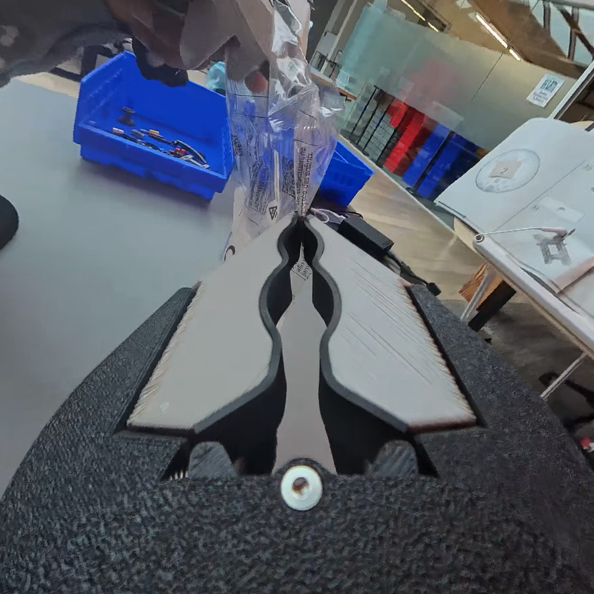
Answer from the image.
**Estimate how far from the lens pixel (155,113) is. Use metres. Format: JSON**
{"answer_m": 0.692}

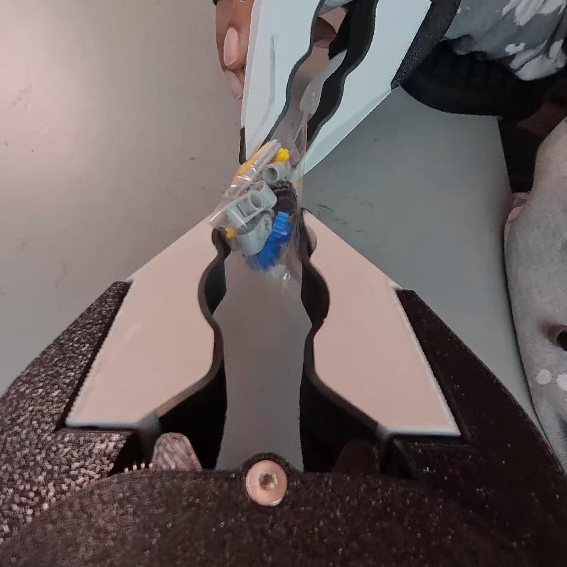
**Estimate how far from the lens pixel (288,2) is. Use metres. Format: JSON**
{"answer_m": 0.128}

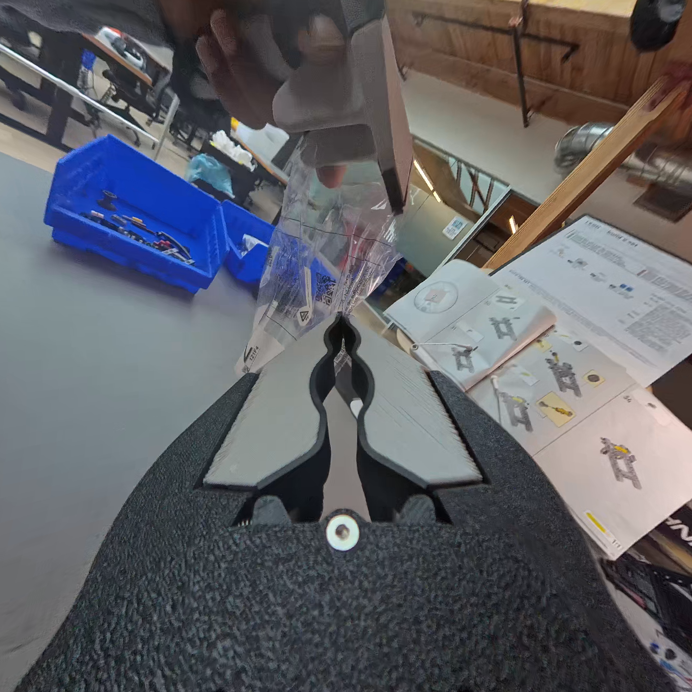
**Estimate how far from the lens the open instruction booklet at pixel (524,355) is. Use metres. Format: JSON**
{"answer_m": 0.459}

